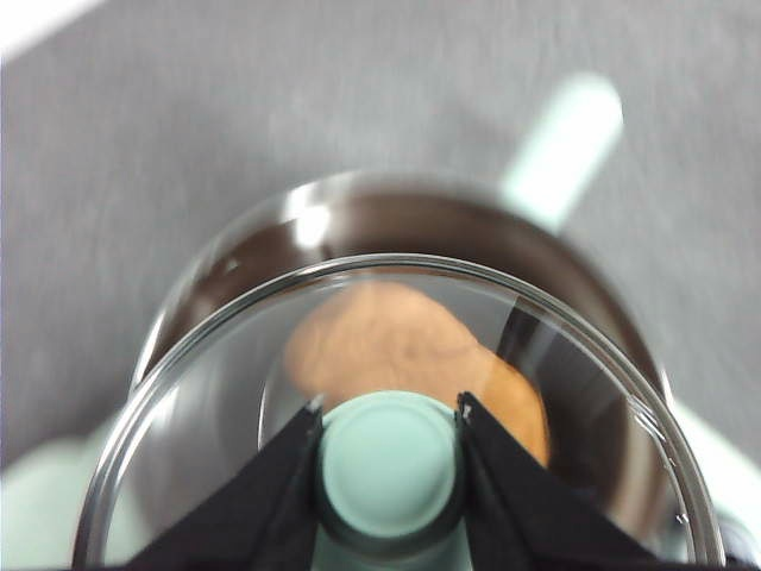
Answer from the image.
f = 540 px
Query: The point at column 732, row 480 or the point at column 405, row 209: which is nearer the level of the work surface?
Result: The point at column 732, row 480.
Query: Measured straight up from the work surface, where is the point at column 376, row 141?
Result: 0.0 cm.
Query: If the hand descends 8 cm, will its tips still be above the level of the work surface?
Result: Yes.
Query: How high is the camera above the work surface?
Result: 30.0 cm.
